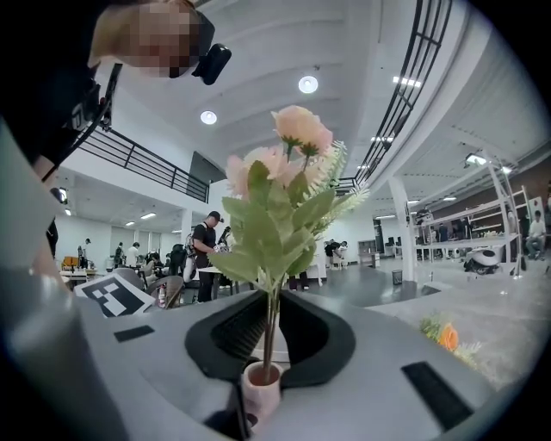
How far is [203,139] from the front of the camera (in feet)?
15.079

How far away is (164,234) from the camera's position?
6925mm

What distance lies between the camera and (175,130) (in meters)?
3.418

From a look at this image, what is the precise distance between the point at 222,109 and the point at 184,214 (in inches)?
167.08

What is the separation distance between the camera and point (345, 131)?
461.5 cm

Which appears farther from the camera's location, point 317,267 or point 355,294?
point 317,267

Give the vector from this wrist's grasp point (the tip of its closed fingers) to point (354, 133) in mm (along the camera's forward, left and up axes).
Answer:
(4089, -3221, 3838)

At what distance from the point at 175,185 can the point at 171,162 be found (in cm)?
81.7

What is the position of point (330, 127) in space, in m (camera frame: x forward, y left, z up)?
(4.862, -2.478, 4.443)

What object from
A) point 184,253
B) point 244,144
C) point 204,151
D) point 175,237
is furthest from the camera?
point 175,237

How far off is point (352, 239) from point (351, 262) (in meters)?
1.019

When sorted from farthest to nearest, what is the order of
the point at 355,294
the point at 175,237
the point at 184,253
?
the point at 175,237 > the point at 184,253 > the point at 355,294

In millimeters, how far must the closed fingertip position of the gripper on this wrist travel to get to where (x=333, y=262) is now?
5253

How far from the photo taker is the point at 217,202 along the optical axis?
4472 mm

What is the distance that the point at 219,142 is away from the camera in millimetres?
5450

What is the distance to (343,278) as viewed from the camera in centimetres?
317.2

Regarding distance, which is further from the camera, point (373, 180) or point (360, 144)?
point (360, 144)

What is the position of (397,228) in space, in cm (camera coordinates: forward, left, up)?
(546.5, -649.2, -16.8)

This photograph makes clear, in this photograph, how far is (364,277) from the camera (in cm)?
295.9

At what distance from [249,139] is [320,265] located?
20.183ft

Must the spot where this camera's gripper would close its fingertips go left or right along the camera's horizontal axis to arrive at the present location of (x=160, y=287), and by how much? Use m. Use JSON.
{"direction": "left", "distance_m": 1.235}

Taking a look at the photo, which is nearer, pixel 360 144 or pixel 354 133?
pixel 354 133

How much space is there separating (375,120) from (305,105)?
9.509 ft

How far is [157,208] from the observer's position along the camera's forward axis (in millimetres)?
3701

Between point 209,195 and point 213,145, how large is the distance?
2552 mm

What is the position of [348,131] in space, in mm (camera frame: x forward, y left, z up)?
(4461, -3121, 4053)

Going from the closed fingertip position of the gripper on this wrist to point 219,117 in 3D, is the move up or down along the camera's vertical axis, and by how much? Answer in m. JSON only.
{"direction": "up", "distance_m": 4.448}
